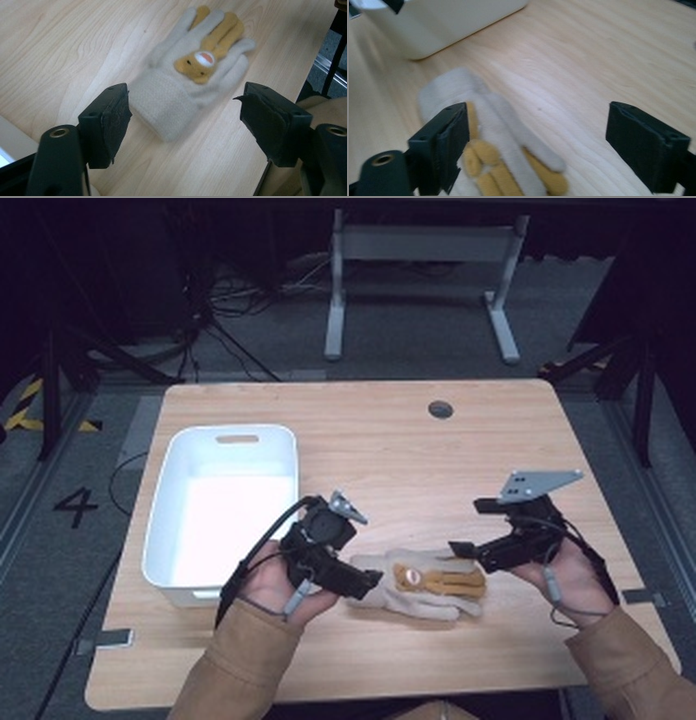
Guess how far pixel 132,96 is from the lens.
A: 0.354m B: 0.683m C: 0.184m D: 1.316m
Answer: C
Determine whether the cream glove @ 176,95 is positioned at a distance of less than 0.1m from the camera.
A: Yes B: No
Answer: B
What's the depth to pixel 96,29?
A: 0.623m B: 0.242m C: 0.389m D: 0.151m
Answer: B
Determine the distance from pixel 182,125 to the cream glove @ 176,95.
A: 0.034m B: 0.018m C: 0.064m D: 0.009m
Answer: A
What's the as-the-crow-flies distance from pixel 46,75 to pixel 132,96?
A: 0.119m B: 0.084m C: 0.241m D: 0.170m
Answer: A
